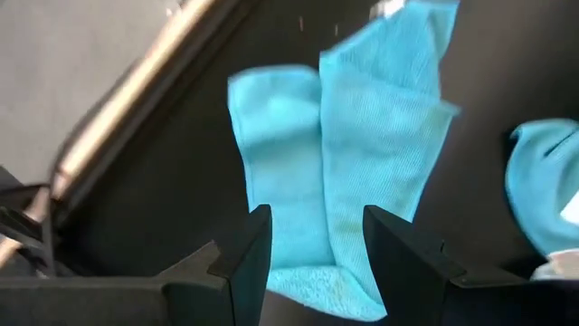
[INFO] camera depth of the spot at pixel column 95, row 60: 26.6 cm
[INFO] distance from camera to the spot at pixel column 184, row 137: 27.4 cm
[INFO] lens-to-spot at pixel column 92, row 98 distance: 27.0 cm
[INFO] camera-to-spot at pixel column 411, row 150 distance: 25.2 cm
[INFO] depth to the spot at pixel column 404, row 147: 25.0 cm
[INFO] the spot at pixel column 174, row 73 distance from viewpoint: 25.6 cm
